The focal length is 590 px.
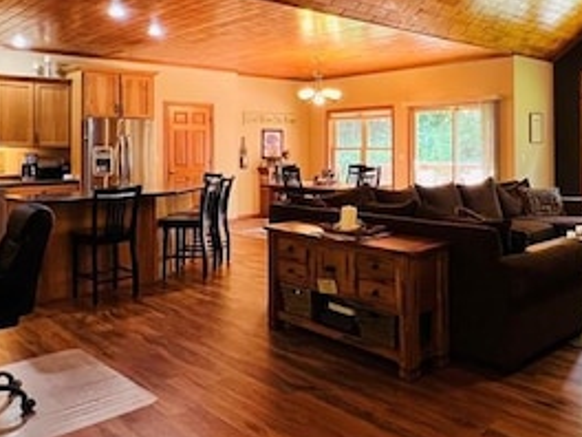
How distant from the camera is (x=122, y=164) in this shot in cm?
866

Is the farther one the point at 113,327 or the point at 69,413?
the point at 113,327

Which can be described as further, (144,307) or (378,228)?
(144,307)

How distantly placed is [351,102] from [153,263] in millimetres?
5842

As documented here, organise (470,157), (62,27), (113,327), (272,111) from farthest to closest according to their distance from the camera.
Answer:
(272,111), (470,157), (62,27), (113,327)

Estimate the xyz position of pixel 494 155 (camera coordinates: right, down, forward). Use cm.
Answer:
(316, -97, 851)

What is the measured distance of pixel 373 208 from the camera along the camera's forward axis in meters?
4.32

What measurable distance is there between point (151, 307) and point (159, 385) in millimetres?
1734

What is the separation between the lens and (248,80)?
1094 cm

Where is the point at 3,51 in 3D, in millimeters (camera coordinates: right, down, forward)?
(-3582, -2235, 8324)

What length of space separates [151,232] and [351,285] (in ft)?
9.84

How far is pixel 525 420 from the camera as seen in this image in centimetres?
285

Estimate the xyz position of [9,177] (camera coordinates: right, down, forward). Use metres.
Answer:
(-3.47, -0.62, 8.51)

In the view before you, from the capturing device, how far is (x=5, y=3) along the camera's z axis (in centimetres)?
599

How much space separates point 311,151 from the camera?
39.5 feet

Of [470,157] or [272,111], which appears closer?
[470,157]

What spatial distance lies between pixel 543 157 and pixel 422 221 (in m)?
5.90

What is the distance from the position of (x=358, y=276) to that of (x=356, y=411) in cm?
83

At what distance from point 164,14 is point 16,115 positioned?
3.03 metres

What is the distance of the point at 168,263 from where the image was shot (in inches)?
276

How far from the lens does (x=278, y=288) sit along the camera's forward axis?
14.8 ft

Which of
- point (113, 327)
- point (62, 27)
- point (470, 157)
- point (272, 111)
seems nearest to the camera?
point (113, 327)

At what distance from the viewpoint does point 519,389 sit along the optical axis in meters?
3.19
